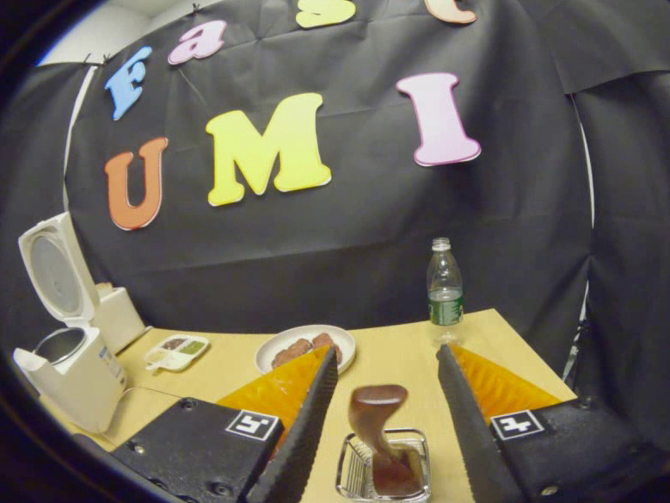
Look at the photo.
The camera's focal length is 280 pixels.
is the camera less than 1m away from pixel (376, 127)
Answer: yep
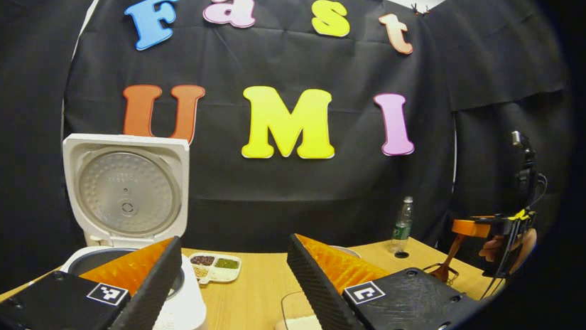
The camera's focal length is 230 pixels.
is the camera less than 1.6m away from pixel (192, 196)
Answer: yep
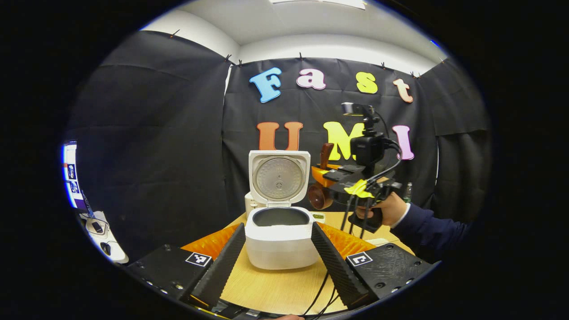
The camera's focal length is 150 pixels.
is the camera less than 0.6m away from pixel (299, 117)
Answer: nope
